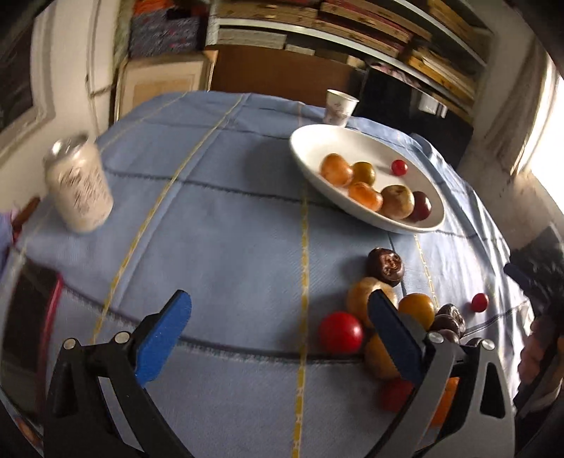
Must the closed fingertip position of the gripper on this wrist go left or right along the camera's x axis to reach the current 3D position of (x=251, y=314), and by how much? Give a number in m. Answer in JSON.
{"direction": "left", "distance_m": 0.020}

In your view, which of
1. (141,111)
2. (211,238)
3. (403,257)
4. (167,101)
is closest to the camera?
(211,238)

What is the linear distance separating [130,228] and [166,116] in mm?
303

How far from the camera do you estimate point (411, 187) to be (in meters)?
0.324

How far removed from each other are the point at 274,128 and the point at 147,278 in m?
0.343

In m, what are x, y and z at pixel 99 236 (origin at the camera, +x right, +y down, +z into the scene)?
(-0.179, 0.005, 0.162)

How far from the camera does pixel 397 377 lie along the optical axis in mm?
116

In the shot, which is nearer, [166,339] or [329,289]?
[166,339]

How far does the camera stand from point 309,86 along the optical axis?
104.5 centimetres

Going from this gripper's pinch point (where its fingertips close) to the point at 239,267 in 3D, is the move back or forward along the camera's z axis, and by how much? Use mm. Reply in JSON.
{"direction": "forward", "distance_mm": 47}

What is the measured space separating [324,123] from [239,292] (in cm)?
45.3

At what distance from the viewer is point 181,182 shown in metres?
0.233

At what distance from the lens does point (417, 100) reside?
3.111 ft

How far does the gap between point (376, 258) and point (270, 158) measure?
20.0cm

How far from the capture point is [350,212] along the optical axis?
0.221m

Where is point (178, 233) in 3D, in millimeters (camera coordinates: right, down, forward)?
(-93, 1, 187)

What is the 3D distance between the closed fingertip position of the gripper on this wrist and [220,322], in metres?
0.054

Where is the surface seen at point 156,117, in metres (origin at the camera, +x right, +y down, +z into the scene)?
(-0.247, -0.231, 0.342)

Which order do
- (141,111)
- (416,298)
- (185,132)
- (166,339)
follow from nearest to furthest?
1. (166,339)
2. (416,298)
3. (185,132)
4. (141,111)

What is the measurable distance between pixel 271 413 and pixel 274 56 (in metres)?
1.376

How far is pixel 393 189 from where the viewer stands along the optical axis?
0.763 ft

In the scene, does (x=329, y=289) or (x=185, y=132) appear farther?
(x=185, y=132)

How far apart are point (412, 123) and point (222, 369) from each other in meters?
1.513

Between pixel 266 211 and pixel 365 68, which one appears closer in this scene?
pixel 266 211

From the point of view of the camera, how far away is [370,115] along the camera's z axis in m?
1.073

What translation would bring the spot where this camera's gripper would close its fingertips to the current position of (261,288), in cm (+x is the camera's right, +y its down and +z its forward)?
(-1.4, 1.0, 3.8)

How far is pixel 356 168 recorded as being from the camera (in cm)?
26.2
